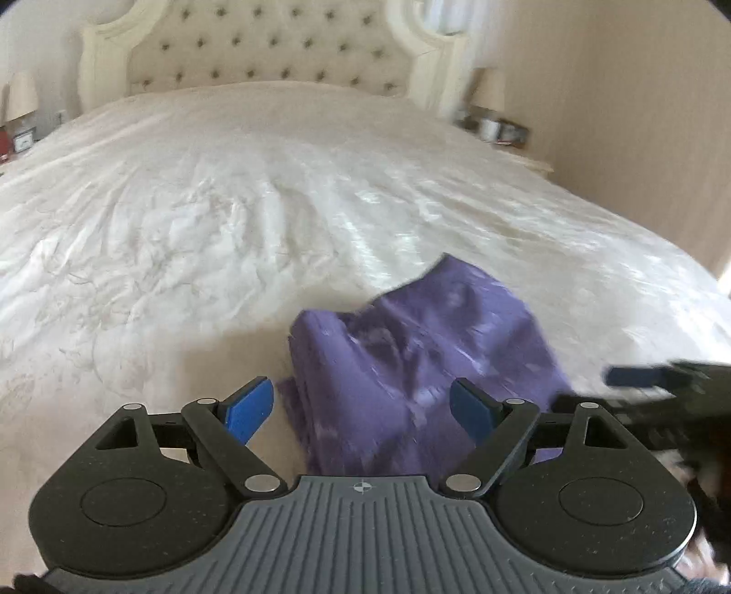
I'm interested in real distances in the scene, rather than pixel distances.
The segment joining the spot at [376, 195] and the spot at [465, 306] has a length of 338 millimetres.
The camera sees the spot at [463, 343] at a depth of 263 millimetres.
The spot at [465, 306] lies at roughly 278 millimetres from the camera.
As far as I can tell, the spot at [512, 111] is 1227 millimetres from the camera.
Between the spot at [506, 342] and the spot at [376, 195], the more distant from the lens is the spot at [376, 195].
